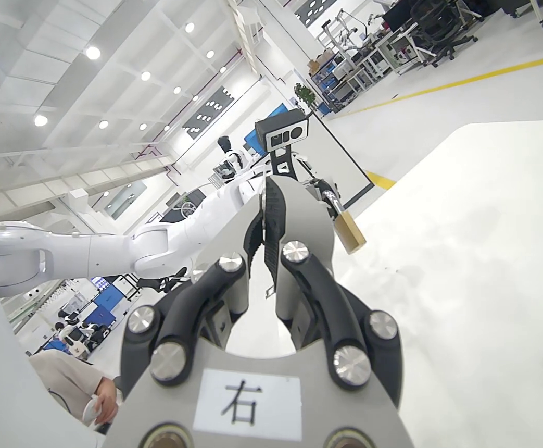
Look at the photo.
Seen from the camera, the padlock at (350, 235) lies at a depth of twenty-four centimetres.
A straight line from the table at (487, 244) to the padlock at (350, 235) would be twenty-two centimetres long.
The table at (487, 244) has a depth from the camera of thirty-three centimetres.
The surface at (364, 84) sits five hundred sixty-nine centimetres from the camera.
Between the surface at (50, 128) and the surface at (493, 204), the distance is five hundred thirty-four centimetres.
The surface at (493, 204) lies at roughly thirty-five centimetres from the camera.
